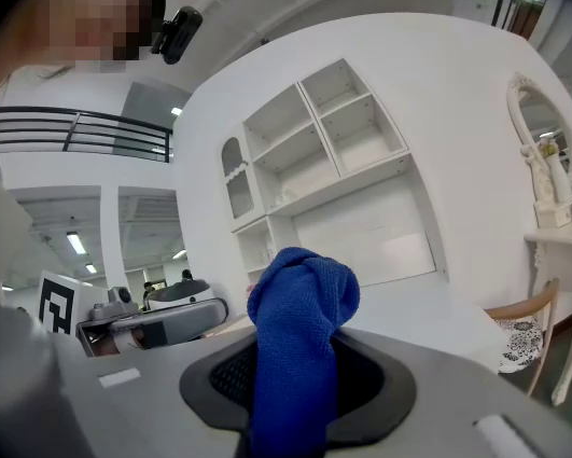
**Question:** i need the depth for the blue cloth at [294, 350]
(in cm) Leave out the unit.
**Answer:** 6.9

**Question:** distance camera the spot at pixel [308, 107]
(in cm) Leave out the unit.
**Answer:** 69.4

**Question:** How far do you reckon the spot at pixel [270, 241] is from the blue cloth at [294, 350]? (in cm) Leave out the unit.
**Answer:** 106.0

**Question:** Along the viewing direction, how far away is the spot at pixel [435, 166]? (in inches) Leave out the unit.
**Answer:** 17.1

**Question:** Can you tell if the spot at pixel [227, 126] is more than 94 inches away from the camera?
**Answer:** No

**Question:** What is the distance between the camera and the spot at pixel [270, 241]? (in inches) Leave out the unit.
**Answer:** 44.2

